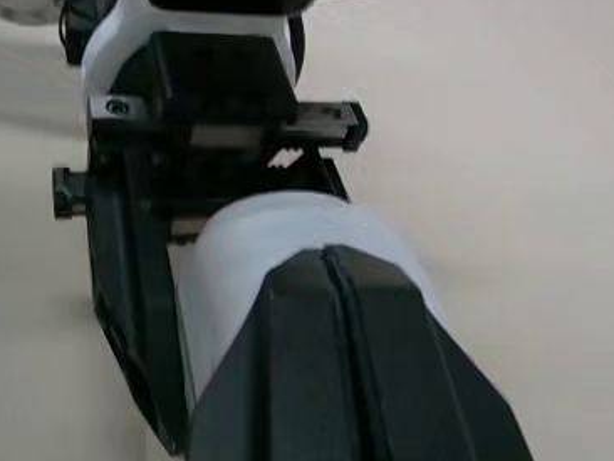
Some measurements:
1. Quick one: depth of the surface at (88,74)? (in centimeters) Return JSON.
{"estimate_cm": 16.6}
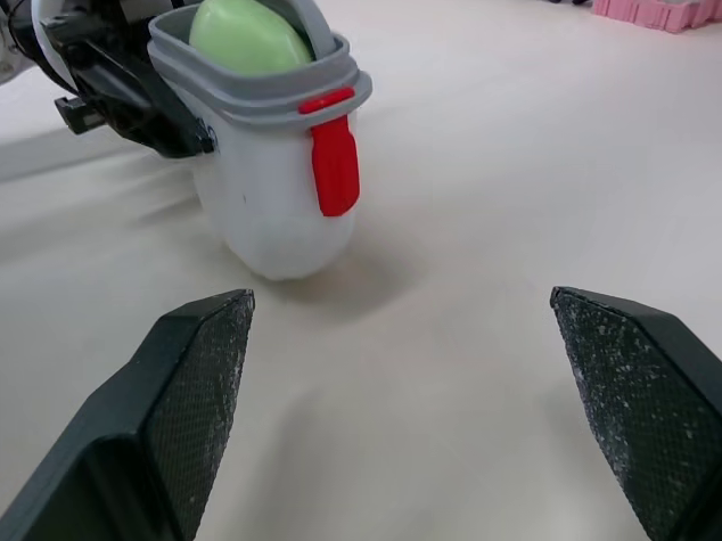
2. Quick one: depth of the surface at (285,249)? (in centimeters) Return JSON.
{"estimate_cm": 15.0}
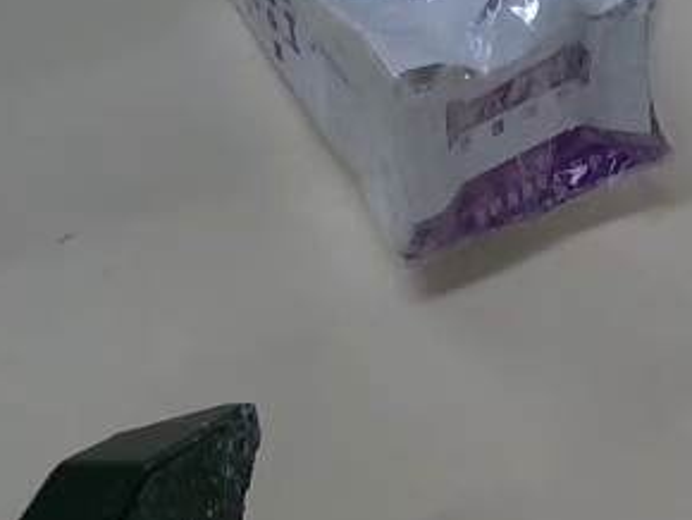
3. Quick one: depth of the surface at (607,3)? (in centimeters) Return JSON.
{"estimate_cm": 14.6}
